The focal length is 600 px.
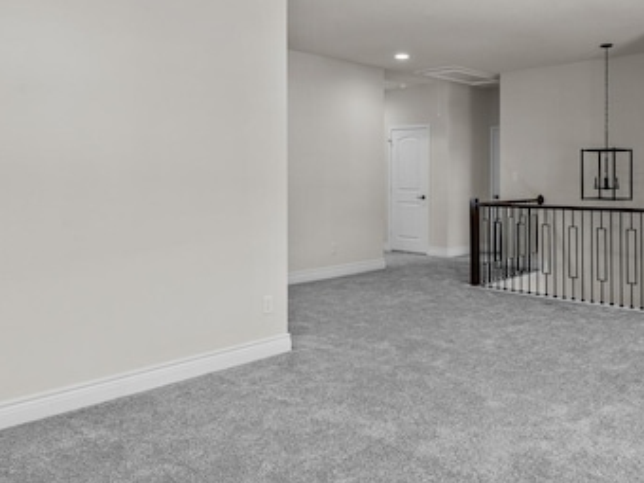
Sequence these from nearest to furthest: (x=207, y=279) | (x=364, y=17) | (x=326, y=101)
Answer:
1. (x=207, y=279)
2. (x=364, y=17)
3. (x=326, y=101)

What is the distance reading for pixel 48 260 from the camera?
331 centimetres

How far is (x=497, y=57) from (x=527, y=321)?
3503mm

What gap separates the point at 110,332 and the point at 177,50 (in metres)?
1.67

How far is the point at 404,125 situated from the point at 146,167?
642 centimetres

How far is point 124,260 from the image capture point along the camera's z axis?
3563mm

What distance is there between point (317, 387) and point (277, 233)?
1.15 metres

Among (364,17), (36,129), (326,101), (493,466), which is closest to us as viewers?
(493,466)

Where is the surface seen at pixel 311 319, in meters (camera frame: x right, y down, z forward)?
(-0.06, 0.65, 5.27)

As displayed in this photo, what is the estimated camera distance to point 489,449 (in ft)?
8.71

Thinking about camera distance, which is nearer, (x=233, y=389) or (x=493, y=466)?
(x=493, y=466)

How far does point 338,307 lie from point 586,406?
2.88 meters

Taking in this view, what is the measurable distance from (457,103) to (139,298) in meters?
6.69

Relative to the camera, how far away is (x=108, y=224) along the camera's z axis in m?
3.49

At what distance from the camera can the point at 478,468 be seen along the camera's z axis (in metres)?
2.50

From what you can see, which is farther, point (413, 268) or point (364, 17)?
point (413, 268)

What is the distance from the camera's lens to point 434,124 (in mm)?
9000

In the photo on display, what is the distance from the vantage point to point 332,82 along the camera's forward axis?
7309mm

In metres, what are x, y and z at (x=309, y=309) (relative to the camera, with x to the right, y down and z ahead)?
(-0.08, 0.61, 5.64)

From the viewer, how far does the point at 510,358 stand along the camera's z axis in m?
3.93

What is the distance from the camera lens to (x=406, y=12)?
5.04 metres

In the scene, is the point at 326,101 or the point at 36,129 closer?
the point at 36,129

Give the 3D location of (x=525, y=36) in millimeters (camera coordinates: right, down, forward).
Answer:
(2117, -2125, 5791)
